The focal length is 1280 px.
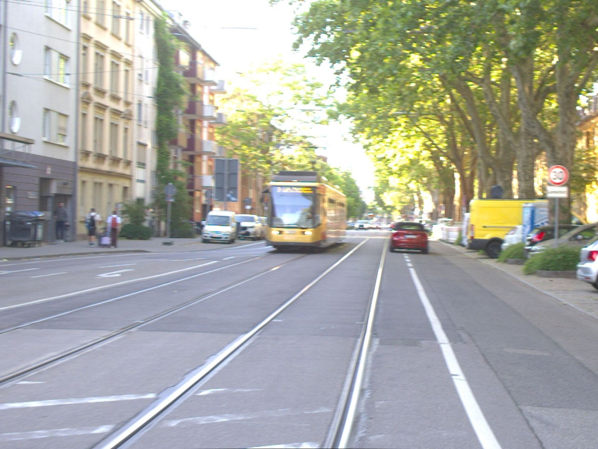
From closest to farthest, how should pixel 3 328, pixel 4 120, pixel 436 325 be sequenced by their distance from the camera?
1. pixel 3 328
2. pixel 436 325
3. pixel 4 120

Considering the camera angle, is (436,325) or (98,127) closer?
(436,325)

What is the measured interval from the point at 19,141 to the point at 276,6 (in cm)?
2123

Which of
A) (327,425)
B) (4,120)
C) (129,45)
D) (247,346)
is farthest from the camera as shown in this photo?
(129,45)

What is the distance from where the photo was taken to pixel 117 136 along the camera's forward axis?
69447mm

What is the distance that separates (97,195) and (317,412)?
5606 centimetres

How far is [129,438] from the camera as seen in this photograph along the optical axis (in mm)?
8798

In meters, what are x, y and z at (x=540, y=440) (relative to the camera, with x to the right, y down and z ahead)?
(1.75, 1.56, 9.30)

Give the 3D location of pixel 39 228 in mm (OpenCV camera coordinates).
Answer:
(-10243, 143, 50477)

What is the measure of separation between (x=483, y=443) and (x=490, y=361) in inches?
227

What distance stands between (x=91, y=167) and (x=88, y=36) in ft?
20.8

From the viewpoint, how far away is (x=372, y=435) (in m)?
9.10

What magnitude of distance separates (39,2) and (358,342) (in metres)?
41.1

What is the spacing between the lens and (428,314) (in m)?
20.9

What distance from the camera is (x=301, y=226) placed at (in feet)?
176

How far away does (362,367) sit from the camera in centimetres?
1336

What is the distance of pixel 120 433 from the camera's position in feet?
29.4

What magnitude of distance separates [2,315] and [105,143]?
49132 millimetres

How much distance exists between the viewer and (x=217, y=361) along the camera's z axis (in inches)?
534

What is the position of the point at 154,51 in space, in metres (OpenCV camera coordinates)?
(-8.91, -10.57, 78.59)

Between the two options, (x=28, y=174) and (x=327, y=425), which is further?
(x=28, y=174)

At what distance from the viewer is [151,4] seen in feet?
253

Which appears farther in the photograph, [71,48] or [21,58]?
[71,48]
